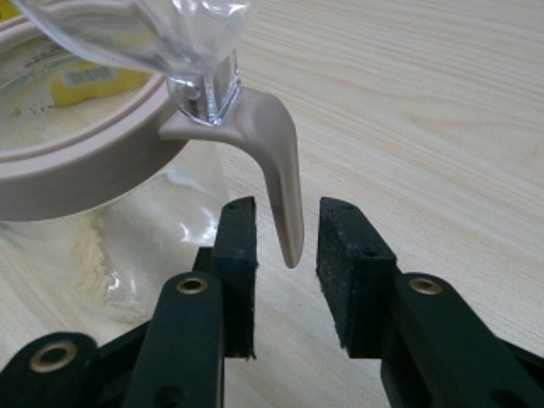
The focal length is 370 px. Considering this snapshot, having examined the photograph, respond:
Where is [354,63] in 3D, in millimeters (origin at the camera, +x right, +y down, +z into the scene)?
(54, -93, 247)

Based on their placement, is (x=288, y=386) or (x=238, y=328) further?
(x=288, y=386)

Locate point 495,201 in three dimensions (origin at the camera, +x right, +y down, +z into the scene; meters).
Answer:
(0.104, -0.001, 0.176)

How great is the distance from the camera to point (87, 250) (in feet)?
0.558

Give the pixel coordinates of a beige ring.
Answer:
(24, 170)

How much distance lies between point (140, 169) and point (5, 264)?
0.129 m

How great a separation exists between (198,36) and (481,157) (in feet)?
0.566

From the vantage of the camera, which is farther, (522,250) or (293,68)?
(293,68)

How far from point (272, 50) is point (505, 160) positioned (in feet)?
0.534

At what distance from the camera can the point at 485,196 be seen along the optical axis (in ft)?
0.584

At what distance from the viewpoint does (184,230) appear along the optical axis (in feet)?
0.581

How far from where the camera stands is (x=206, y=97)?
0.263 feet

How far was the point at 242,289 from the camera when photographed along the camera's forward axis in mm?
75

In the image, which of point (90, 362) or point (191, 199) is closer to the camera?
point (90, 362)

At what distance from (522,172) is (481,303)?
0.078 m

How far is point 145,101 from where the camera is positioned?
0.282 ft

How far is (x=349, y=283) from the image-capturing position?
0.248 ft

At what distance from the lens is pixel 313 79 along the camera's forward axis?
240 mm
